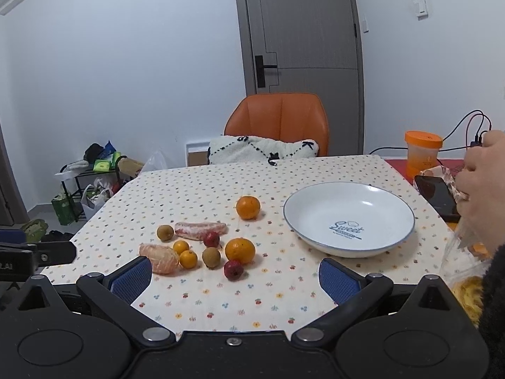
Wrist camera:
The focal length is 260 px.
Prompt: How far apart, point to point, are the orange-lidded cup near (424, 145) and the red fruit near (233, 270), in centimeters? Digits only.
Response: 50.4

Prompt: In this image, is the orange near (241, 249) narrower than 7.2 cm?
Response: yep

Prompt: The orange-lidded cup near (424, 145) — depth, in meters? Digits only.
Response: 0.471

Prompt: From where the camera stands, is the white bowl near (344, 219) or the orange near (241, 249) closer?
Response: orange

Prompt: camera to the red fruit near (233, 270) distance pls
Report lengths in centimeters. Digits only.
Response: 31.1

